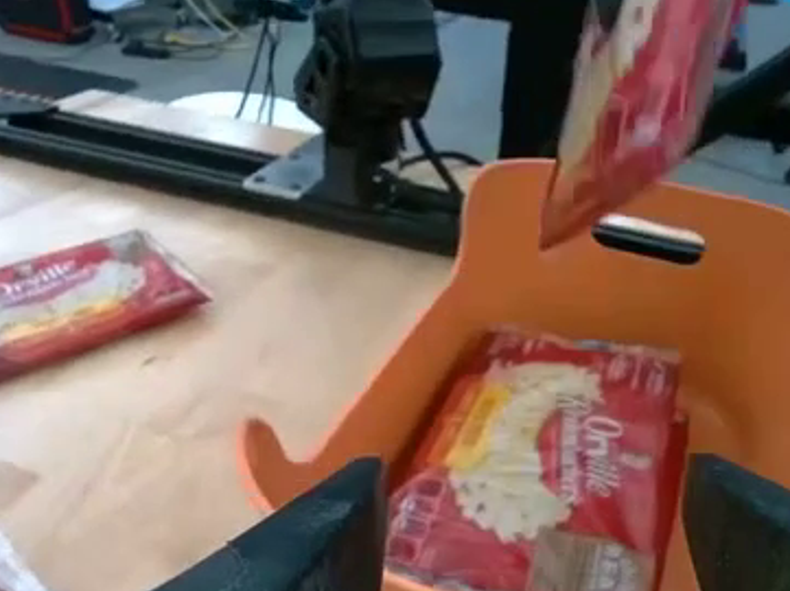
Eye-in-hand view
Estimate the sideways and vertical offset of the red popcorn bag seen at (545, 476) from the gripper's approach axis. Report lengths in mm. right by 19 mm, then down by 86 mm
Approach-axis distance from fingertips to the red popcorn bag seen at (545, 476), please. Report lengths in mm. about 166 mm
